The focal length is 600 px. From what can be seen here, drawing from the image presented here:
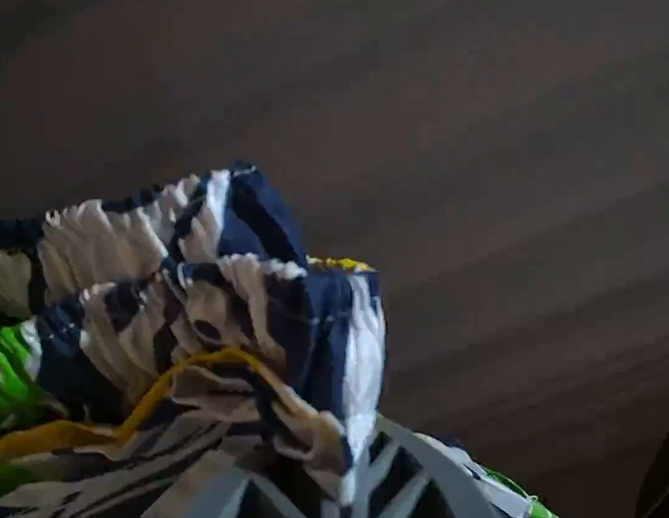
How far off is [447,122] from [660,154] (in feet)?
1.069

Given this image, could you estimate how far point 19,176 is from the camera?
0.772 meters

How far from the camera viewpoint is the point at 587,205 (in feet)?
2.831

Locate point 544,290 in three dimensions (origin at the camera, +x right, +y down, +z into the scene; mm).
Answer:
(345, 53, 970)

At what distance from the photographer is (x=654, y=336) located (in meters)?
1.077

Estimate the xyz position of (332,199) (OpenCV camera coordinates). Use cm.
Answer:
(-0.3, -8.3, 82.4)

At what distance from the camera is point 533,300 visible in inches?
38.68

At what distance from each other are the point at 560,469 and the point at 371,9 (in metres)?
1.120

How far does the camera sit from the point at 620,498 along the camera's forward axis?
1.147m

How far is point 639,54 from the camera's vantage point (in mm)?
719

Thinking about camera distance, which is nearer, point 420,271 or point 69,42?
point 69,42

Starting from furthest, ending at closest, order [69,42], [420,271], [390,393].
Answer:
[390,393] > [420,271] > [69,42]

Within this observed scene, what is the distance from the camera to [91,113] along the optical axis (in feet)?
2.375

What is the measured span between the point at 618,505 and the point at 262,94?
103.2 centimetres

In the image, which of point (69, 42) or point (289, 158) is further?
point (289, 158)

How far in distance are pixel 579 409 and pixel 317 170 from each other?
2.622ft

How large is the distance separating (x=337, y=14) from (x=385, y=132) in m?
0.162

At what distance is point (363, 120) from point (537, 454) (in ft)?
3.030

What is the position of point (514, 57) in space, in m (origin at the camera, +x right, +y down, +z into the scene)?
(0.219, -0.247, 0.712)

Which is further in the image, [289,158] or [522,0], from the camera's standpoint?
[289,158]

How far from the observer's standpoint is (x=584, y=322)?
1.032 metres

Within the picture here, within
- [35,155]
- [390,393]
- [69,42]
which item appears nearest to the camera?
[69,42]

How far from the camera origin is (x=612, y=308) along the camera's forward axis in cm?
101.4
